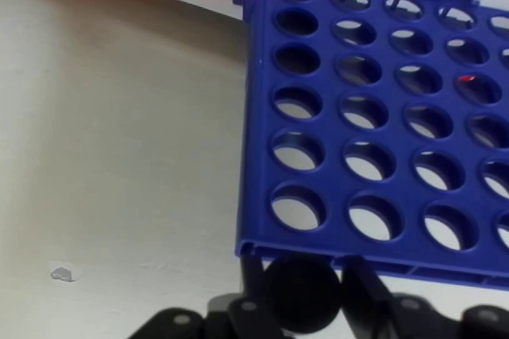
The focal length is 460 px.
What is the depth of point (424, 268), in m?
0.19
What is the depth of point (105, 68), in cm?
36.7
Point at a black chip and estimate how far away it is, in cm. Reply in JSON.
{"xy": [302, 300], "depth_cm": 16.9}
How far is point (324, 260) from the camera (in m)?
0.19
